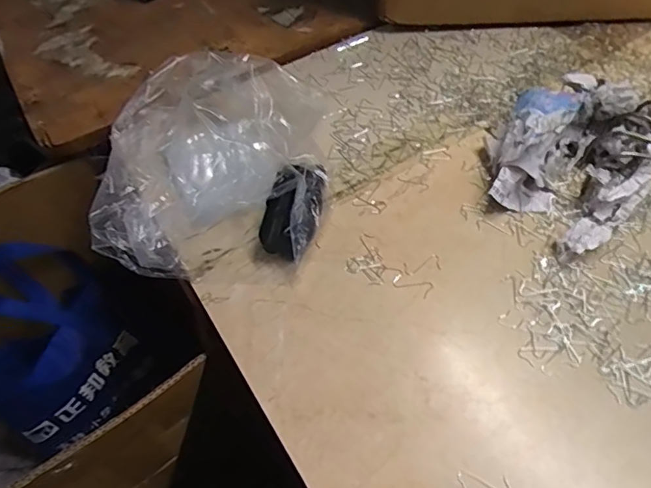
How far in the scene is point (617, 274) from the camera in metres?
0.432

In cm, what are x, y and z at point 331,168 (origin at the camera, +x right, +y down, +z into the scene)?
(0.6, -8.3, 54.3)

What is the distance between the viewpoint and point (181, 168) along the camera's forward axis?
21.12 inches

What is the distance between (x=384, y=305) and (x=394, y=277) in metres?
0.031

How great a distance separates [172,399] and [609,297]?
404mm

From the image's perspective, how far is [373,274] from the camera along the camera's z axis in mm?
457

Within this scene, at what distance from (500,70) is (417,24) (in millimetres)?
137

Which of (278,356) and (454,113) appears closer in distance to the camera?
(278,356)

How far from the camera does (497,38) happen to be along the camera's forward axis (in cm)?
68.0

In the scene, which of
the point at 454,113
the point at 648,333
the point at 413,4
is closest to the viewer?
the point at 648,333

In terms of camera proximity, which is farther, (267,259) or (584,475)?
(267,259)

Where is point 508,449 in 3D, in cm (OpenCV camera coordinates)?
(13.3, 14.9, 35.3)

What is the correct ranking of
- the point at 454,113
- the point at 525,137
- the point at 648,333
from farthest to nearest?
the point at 454,113 → the point at 525,137 → the point at 648,333

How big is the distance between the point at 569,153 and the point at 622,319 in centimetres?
18.8

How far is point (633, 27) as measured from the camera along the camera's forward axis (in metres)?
0.662

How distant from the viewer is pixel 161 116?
55.6cm

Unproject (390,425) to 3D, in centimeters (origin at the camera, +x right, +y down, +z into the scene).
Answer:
(5.0, 13.7, 37.0)

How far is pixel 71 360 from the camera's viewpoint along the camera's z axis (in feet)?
2.136

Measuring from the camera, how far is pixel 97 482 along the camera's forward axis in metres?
0.472

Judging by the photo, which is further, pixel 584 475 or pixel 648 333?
pixel 648 333

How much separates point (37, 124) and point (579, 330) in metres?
0.641

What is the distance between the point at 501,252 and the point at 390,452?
8.33 inches

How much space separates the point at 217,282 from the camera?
18.33 inches
